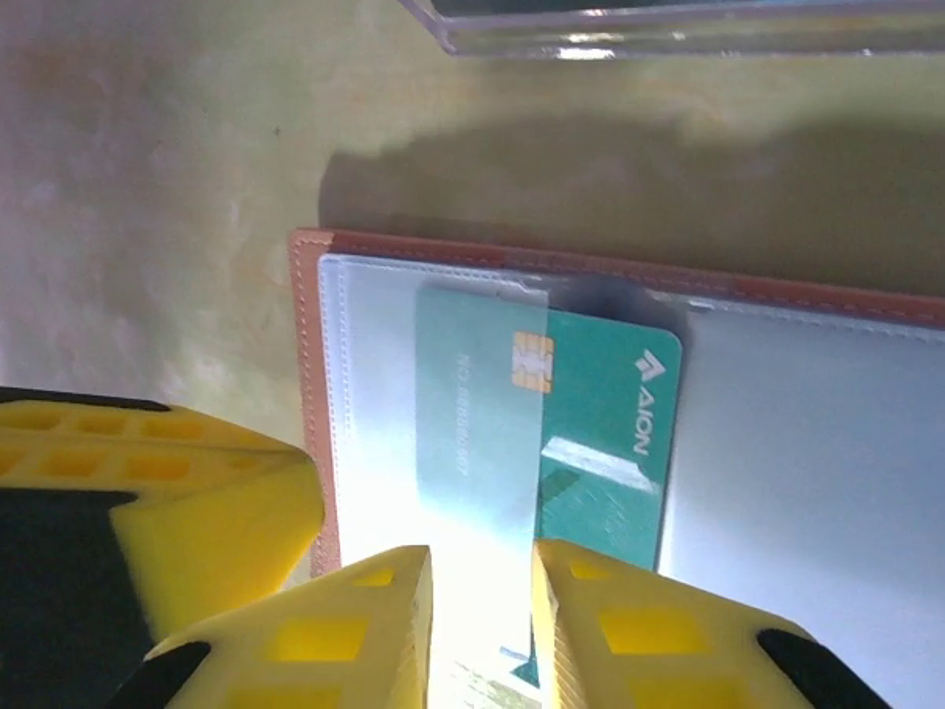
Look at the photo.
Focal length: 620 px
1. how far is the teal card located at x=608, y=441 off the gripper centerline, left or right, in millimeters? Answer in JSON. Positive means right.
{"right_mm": 23}
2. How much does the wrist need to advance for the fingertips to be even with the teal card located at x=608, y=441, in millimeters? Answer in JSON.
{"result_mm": 24}
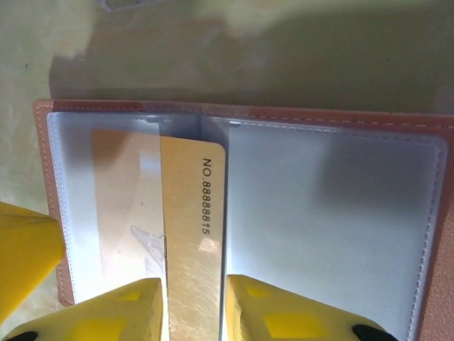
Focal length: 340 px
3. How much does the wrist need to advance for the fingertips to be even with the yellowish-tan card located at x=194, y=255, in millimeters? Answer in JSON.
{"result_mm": 19}
